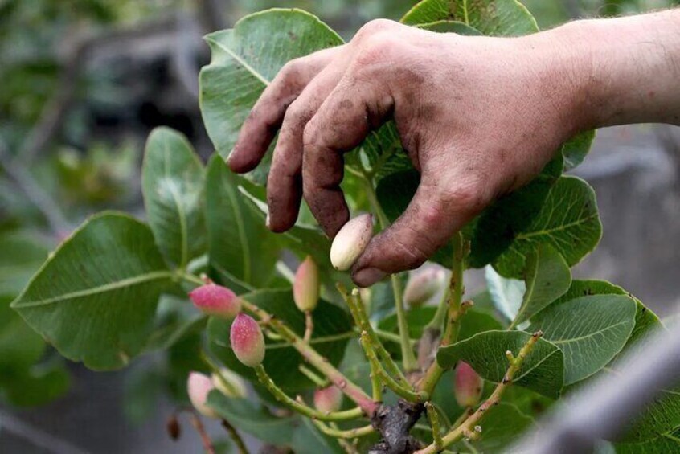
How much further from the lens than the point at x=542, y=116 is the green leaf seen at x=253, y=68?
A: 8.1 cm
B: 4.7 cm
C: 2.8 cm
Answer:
A
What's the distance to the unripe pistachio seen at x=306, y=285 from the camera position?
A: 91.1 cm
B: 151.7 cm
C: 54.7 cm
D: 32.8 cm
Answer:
C
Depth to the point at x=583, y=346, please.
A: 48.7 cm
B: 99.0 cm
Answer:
A
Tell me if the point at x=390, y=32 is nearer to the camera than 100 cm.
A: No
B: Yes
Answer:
B
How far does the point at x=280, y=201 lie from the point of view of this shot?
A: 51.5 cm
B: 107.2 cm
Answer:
A
